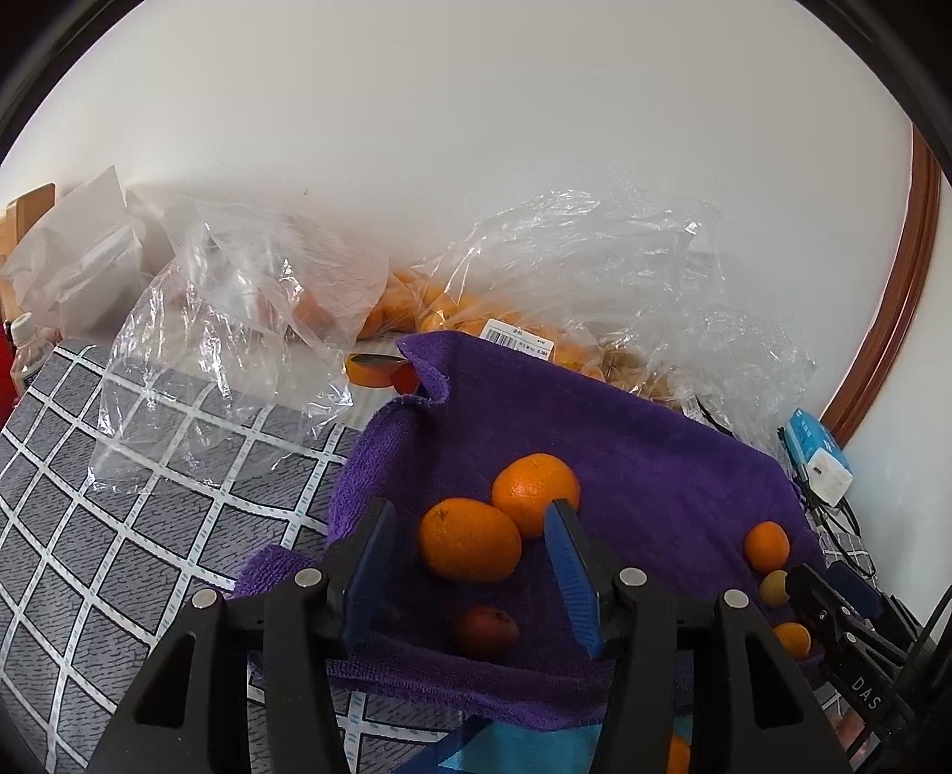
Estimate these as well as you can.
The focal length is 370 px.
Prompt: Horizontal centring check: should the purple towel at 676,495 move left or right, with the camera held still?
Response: left

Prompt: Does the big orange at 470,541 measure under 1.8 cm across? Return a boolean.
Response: False

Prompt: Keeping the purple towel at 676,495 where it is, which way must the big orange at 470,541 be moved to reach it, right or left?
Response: right

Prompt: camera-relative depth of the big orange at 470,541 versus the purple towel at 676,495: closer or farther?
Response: closer

